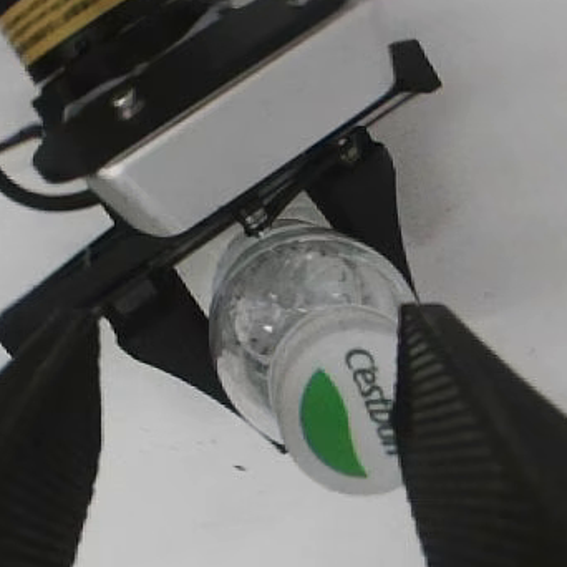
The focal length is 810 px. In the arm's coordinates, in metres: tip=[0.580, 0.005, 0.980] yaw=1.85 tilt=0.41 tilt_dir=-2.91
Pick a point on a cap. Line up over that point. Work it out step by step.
Cap: pixel (345, 413)
Going straight down, the gripper lands at: (240, 286)
Offset right in the image ≈ 0.018 m
Offset up in the image ≈ -0.014 m
Image right, in the arm's axes = (cos(yaw), sin(yaw)) = (cos(1.85), sin(1.85)) = (-0.276, 0.961)
Image up, in the arm's axes = (-sin(yaw), cos(yaw)) = (-0.961, -0.276)
Move = offset right × image right + offset up × image up = 0.018 × (-0.276, 0.961) + (-0.014) × (-0.961, -0.276) = (0.008, 0.021) m
Goal = tip + move = (0.580, 0.005) + (0.008, 0.021) = (0.588, 0.026) m
Length of the move = √(0.008² + 0.021²) = 0.022 m
Lined up to begin with (within 0.02 m)? 0.022 ≥ 0.02, so no
